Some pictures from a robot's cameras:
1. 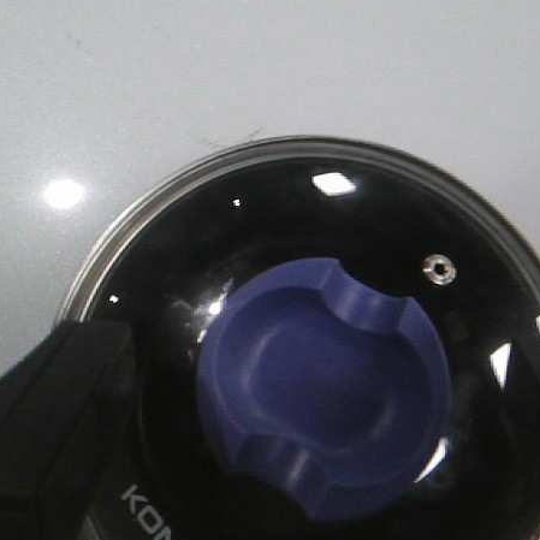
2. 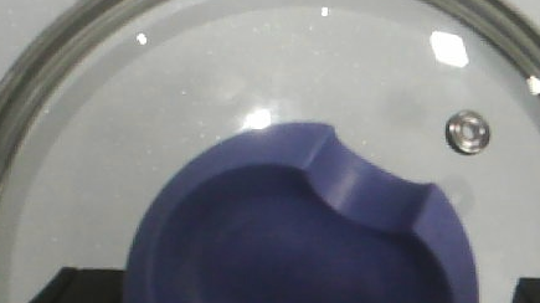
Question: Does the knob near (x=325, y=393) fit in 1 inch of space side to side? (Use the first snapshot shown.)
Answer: No.

